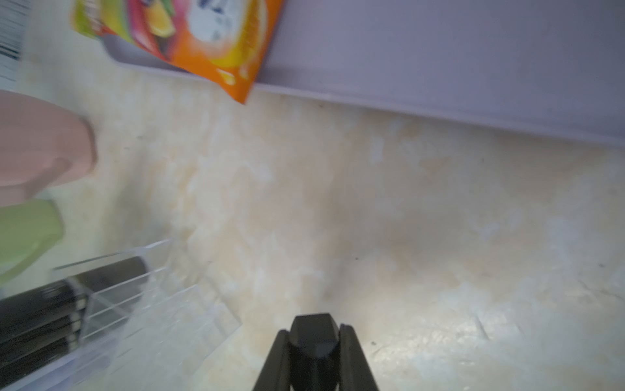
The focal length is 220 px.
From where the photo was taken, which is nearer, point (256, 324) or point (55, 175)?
point (256, 324)

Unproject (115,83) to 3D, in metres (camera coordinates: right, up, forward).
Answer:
(-0.168, 0.101, 0.190)

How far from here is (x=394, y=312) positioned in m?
0.12

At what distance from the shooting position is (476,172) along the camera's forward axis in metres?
0.09

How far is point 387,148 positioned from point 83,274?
0.20m

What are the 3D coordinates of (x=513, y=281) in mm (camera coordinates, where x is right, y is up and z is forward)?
(89, -29, 95)

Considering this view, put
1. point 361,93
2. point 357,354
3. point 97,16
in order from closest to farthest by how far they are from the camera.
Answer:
point 357,354 < point 361,93 < point 97,16

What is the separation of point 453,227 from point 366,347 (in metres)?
0.08

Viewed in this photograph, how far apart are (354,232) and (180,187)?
142mm

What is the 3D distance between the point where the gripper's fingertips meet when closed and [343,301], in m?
0.04

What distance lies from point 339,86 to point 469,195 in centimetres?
7.5

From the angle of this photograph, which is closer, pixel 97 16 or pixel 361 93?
pixel 361 93

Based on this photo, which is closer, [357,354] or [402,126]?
[357,354]

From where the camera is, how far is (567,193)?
0.08 m

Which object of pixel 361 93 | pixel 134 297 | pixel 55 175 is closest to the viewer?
pixel 361 93

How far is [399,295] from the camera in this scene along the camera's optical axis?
0.381ft

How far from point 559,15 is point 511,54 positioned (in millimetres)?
14

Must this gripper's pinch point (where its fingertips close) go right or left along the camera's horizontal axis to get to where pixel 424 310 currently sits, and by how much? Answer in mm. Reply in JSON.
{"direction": "right", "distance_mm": 58}

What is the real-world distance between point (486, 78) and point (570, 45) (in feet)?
0.07

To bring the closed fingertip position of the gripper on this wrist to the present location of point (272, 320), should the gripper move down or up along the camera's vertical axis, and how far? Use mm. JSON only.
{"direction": "down", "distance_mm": 24}

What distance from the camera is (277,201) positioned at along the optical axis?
0.14 m

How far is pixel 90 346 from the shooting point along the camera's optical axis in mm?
155

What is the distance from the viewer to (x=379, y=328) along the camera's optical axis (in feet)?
0.41

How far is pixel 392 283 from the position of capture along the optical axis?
0.12m

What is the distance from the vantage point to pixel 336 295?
0.431ft

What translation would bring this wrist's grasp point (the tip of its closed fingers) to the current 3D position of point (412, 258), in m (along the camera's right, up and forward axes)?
(0.052, 0.027, 0.015)

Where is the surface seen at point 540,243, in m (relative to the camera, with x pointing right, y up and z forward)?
(0.094, -0.013, 0.089)
